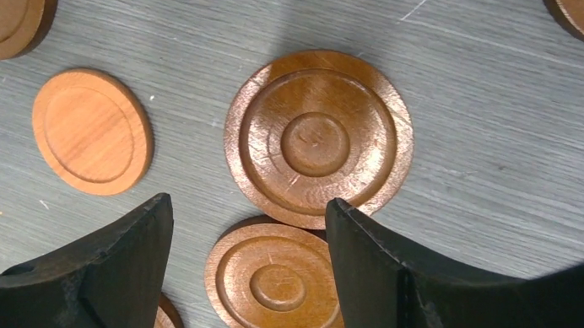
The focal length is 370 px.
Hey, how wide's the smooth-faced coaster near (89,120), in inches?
about 3.5 inches

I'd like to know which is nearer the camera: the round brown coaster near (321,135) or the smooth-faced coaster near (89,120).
the round brown coaster

